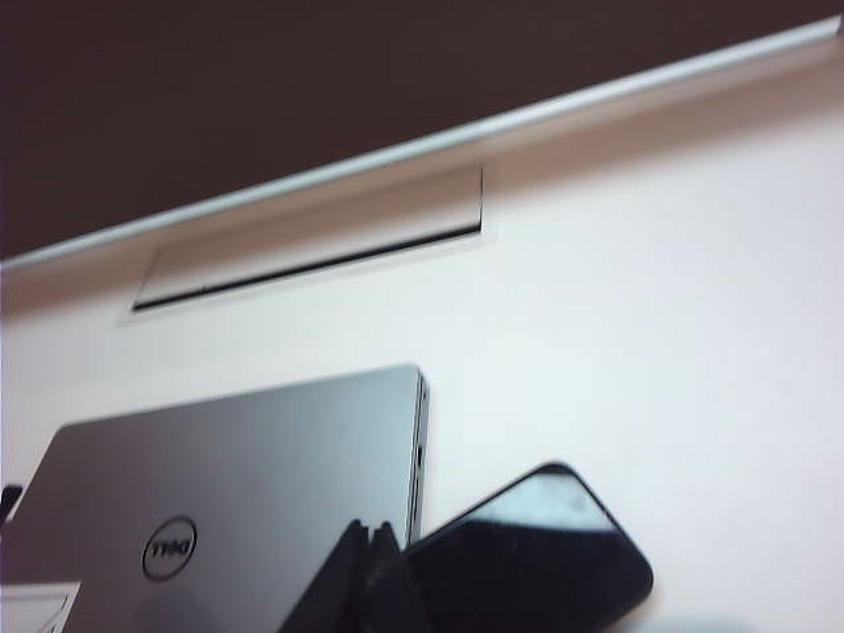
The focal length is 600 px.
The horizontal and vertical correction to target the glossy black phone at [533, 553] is 5.8 cm to the right and 17.5 cm down.
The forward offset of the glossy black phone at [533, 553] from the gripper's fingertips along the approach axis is 13.2 cm.
